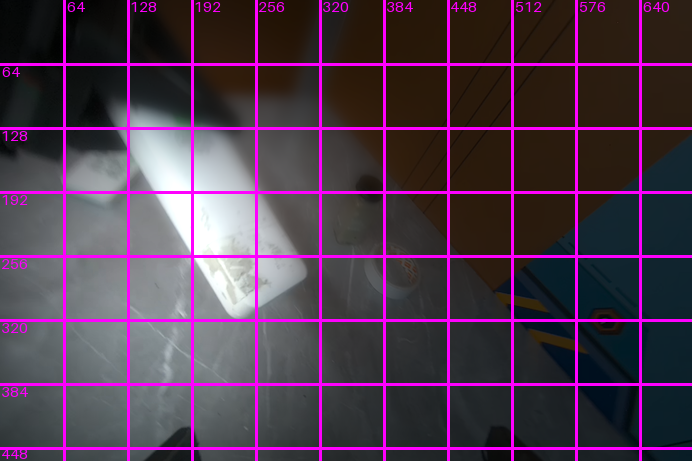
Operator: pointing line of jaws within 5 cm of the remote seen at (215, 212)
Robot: No.
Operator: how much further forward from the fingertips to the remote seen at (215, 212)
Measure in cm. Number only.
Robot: 8.4
